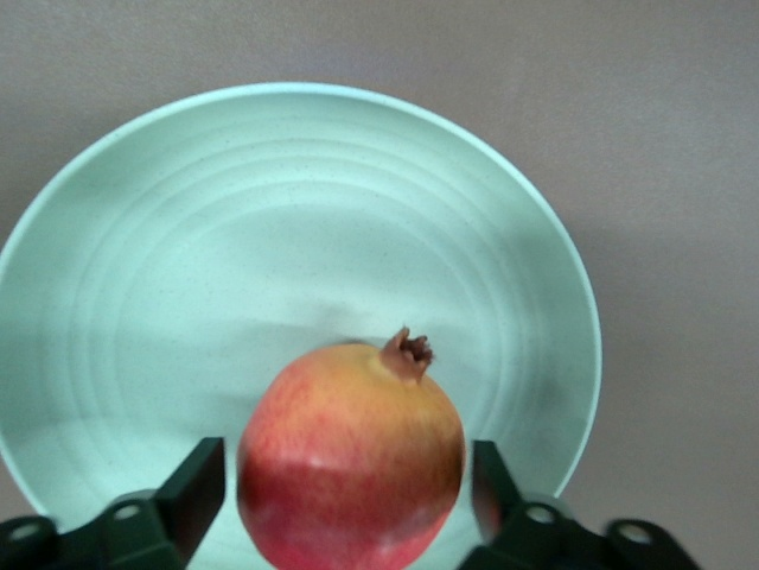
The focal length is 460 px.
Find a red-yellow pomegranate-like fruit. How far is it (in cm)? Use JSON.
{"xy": [351, 456], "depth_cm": 12.7}
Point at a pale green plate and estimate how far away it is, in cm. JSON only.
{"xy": [252, 226], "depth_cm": 17.1}
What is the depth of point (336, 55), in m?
0.164
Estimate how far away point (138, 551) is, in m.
0.094
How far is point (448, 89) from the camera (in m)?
0.171
